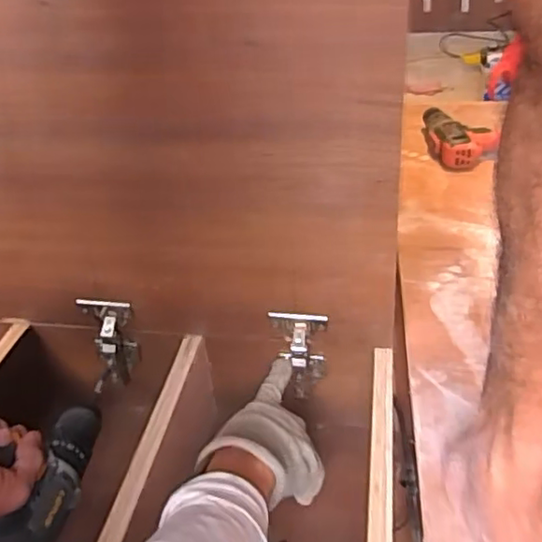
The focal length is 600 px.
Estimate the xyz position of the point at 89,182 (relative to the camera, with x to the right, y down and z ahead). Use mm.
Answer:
(-170, -86, 560)

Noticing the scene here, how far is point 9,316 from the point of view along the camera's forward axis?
27.85 inches

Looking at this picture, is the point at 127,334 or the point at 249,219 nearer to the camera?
the point at 249,219

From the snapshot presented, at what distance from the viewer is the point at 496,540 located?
0.442m

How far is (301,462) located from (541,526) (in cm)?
20.9

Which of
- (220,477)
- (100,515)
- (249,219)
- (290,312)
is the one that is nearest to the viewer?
(220,477)

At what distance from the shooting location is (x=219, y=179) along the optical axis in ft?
1.736

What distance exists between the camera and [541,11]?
0.259 metres

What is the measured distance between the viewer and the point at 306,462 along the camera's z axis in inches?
22.53

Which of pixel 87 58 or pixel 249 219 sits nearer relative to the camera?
pixel 87 58

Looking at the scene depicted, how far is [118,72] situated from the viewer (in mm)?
463

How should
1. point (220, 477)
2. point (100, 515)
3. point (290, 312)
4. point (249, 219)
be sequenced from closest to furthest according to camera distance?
point (220, 477), point (249, 219), point (290, 312), point (100, 515)

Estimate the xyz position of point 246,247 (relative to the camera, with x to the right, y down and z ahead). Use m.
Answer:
(-0.024, -0.027, 0.589)

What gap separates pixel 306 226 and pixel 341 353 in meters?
0.175

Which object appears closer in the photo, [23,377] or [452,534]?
[452,534]

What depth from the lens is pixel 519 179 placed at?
0.325 m

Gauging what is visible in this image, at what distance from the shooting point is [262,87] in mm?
448

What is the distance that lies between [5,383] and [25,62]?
42.2 centimetres

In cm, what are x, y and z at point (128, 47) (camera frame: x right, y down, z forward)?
(-11.0, -17.4, 44.6)

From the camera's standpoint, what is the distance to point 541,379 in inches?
15.08

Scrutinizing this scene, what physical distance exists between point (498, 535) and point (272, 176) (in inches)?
12.42

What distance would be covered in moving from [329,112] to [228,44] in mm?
92

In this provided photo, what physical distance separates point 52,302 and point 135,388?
146 mm
